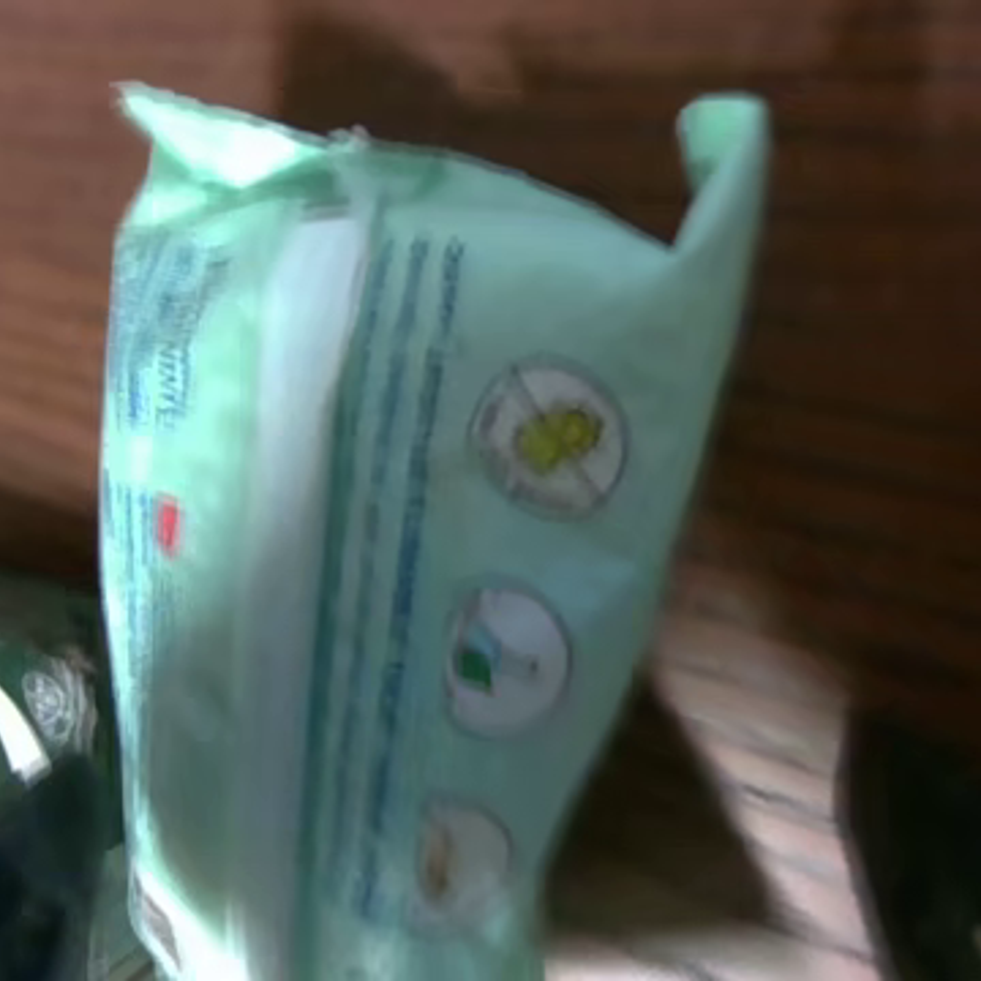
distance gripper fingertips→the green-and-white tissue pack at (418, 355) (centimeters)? 5.1
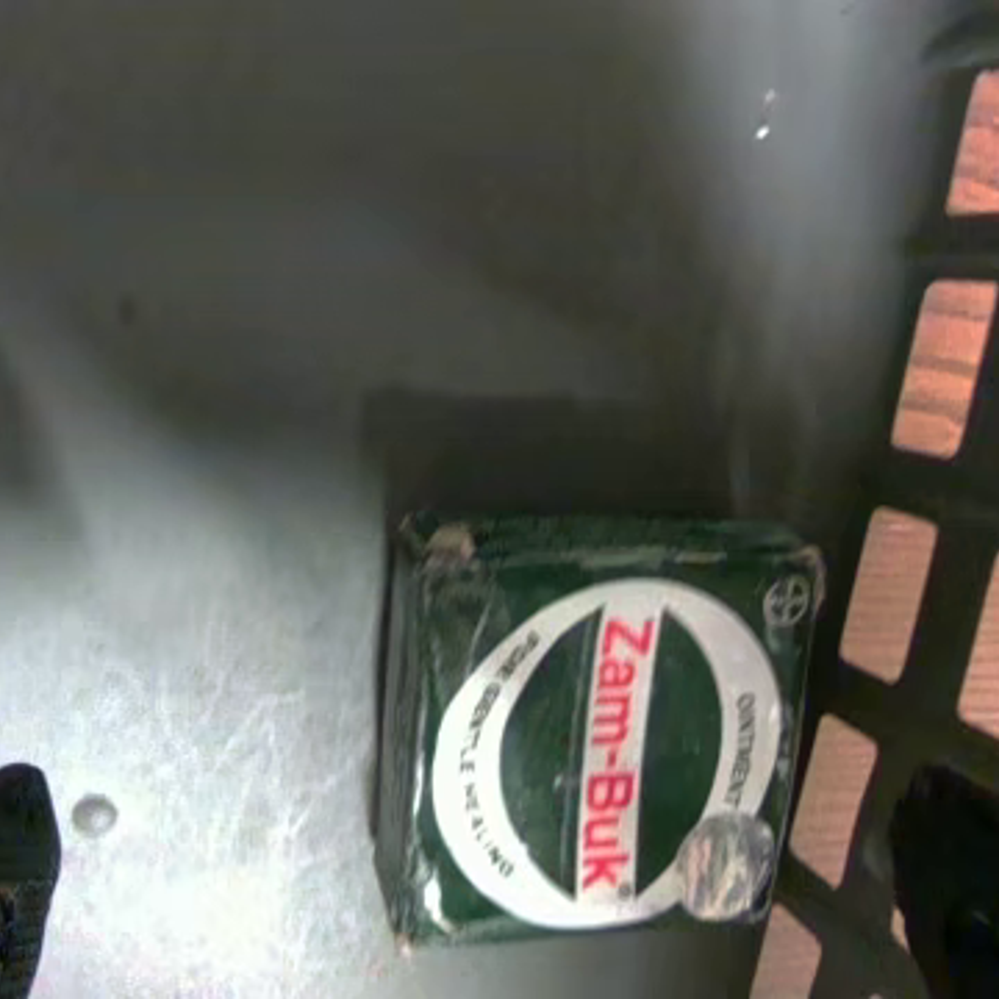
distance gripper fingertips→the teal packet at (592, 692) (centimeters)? 4.3
